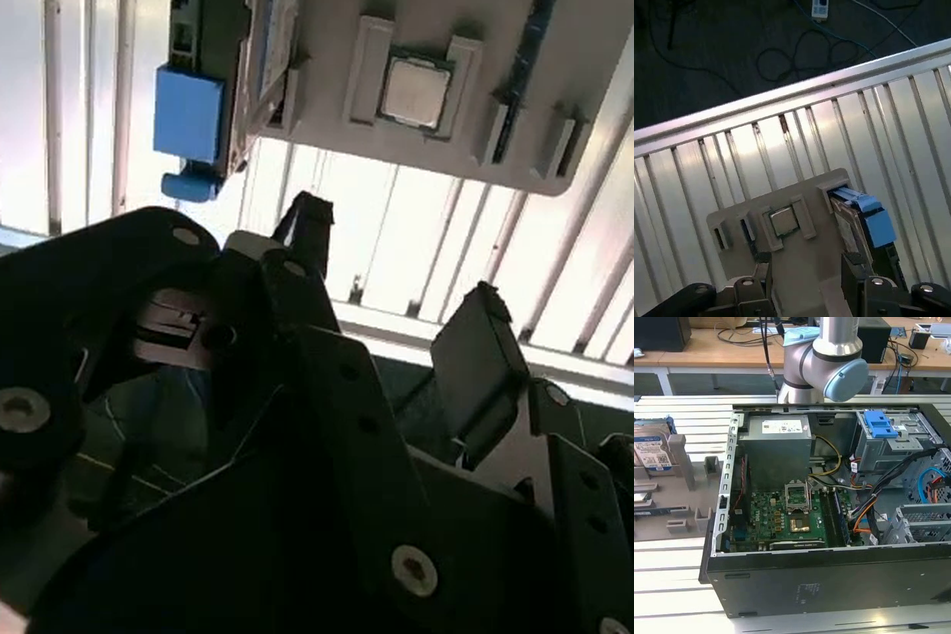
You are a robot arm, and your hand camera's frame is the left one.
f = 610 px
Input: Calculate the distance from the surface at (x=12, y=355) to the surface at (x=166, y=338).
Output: 0.035 metres.
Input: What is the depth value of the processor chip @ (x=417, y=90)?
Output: 0.315 metres.
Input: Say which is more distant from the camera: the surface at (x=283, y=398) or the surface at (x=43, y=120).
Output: The surface at (x=43, y=120).
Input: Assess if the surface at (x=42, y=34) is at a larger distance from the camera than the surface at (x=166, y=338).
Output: Yes.
